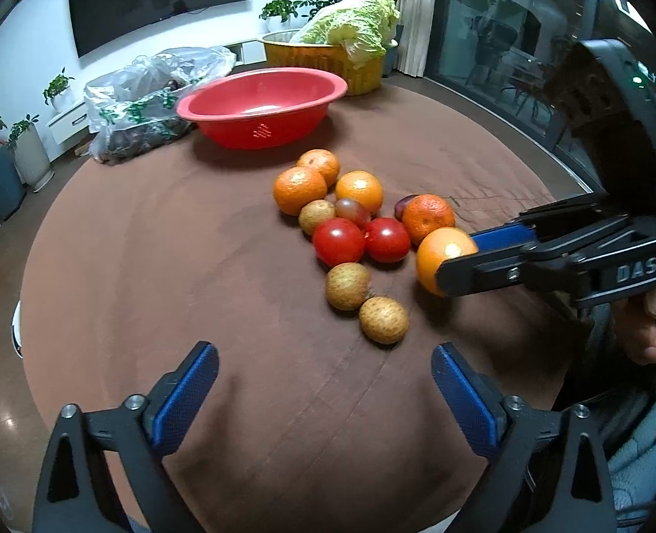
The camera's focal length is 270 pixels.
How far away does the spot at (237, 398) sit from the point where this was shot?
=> 13 cm
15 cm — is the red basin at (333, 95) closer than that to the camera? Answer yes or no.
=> no
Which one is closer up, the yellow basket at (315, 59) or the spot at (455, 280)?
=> the spot at (455, 280)
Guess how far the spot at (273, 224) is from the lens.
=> 20 cm
